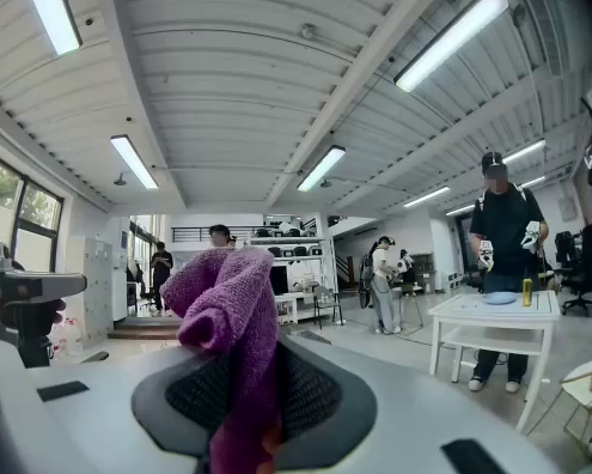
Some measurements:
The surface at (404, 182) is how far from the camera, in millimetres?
Around 4099 millimetres

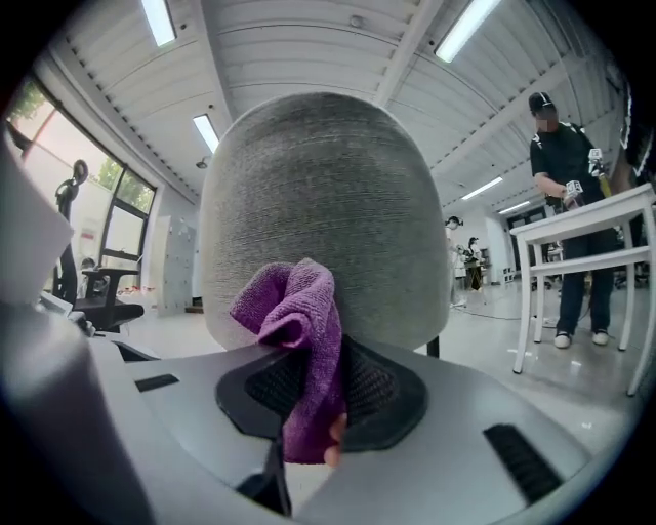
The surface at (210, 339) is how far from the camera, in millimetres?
Around 1509 millimetres

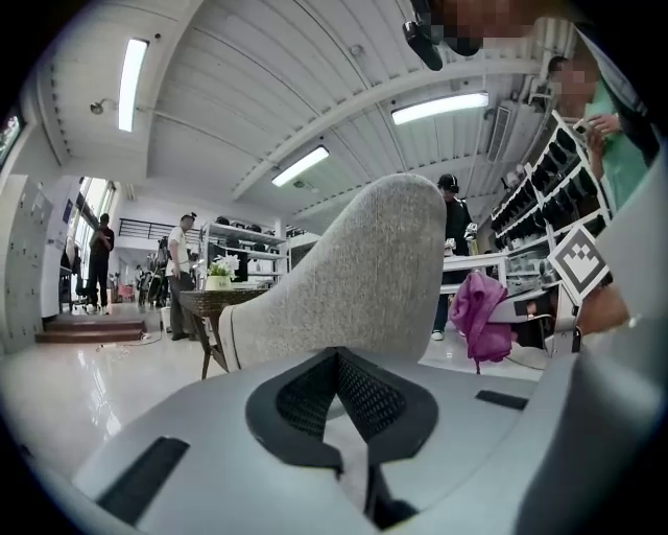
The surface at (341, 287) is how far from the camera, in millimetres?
Around 149 millimetres

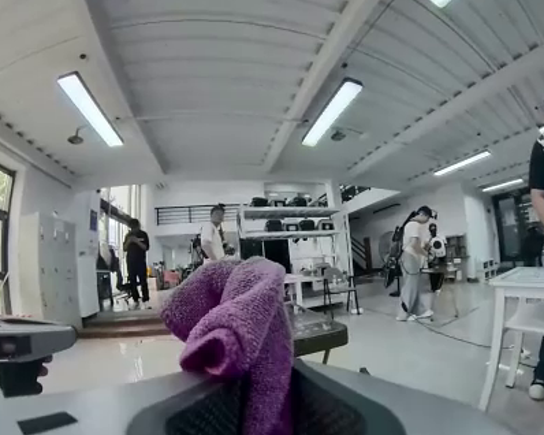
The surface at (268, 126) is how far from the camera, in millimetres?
Around 3075 millimetres

